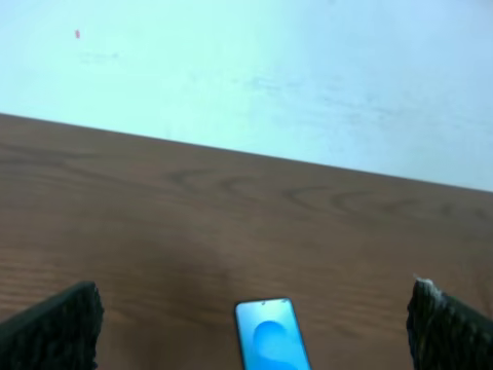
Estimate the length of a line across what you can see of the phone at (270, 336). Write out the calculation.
Real span ~ 7.6 cm
Edges: (239, 341), (300, 332)
Span in pixels = sqrt((300 - 239)**2 + (341 - 332)**2) = 62 px
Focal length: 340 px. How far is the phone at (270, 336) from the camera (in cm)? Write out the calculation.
Distance = focal length * real span / span in pixels = 340 * 7.6 / 62 = 41.7 cm
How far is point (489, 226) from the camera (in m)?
0.671
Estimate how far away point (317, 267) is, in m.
0.495
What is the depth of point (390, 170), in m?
0.717
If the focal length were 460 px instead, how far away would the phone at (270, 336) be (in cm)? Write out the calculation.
Distance = focal length * real span / span in pixels = 460 * 7.6 / 62 = 56.4 cm
